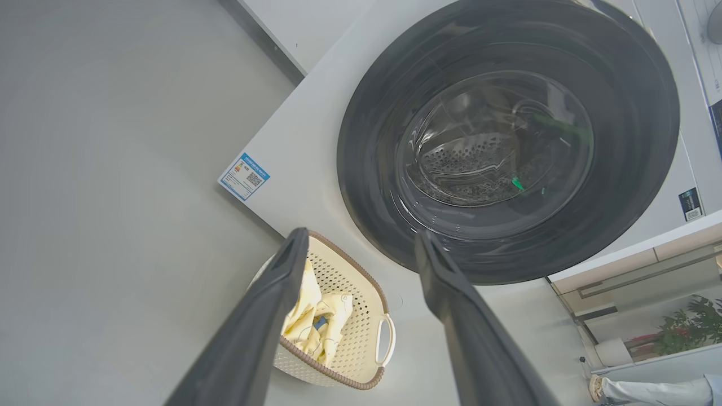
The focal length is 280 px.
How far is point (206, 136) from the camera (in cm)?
63.4
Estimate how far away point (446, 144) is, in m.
0.475
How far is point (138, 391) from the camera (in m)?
0.350
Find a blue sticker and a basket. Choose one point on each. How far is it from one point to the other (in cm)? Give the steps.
Blue sticker: at (244, 178), depth ~ 54.6 cm
Basket: at (354, 370), depth ~ 52.3 cm
Offset in the image plane ~ 42.3 cm
Depth offset = 54.6 - 52.3 = 2.3 cm
Total distance = sqrt(offset in the image plane**2 + depth offset**2) = sqrt(42.3**2 + 2.3**2) = 42.4 cm
